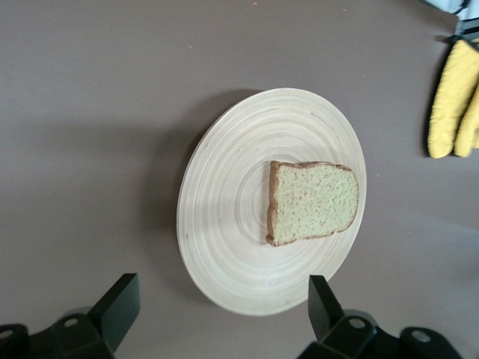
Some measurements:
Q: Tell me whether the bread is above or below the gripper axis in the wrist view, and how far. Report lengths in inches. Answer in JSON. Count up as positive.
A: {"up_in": 0.9}
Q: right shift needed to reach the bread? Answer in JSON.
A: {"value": true}
